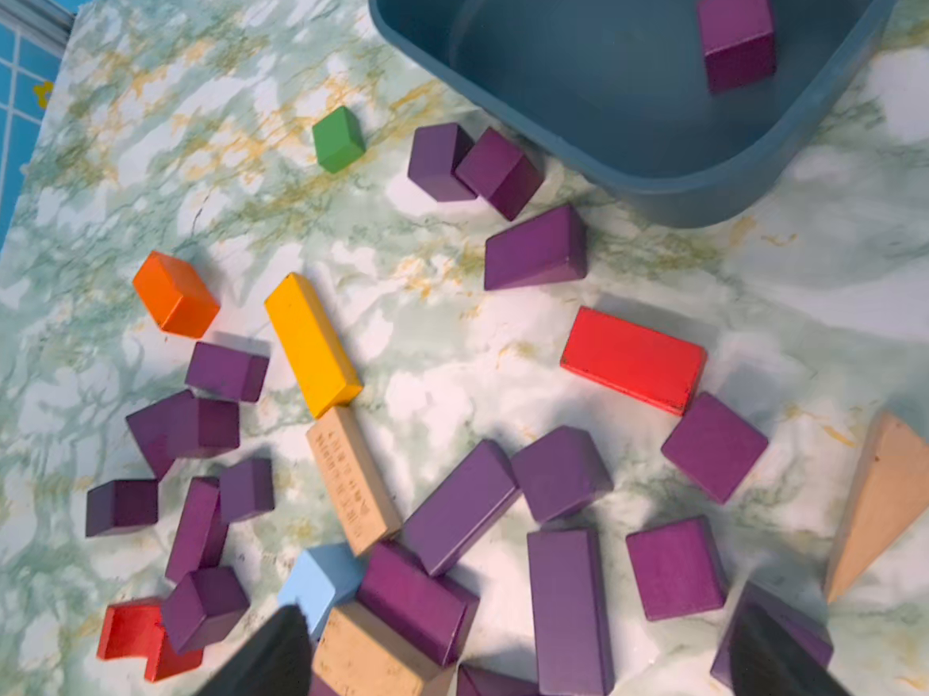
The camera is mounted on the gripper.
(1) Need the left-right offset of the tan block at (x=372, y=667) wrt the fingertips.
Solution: Left by 2.4 inches.
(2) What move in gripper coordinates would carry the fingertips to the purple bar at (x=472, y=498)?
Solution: Left by 0.7 inches; down by 3.6 inches; forward by 5.1 inches.
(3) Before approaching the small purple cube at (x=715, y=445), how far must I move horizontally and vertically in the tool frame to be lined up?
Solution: Right by 3.1 inches; down by 1.5 inches.
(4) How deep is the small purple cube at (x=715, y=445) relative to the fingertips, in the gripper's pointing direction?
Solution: 3.9 inches.
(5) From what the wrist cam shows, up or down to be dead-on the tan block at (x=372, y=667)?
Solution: Down.
